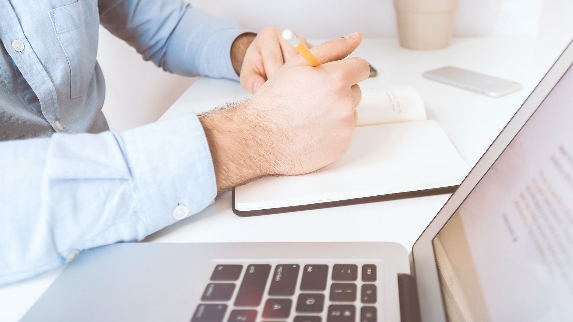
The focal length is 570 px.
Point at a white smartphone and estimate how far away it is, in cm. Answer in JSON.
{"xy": [474, 82], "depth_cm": 69.7}
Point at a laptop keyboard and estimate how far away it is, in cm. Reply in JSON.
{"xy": [289, 293], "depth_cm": 36.2}
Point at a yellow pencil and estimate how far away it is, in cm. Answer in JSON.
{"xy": [300, 47], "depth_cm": 48.1}
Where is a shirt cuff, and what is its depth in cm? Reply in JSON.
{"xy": [171, 169], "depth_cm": 45.2}
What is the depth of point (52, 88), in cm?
65.7
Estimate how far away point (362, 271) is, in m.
0.376
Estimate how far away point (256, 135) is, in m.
0.493
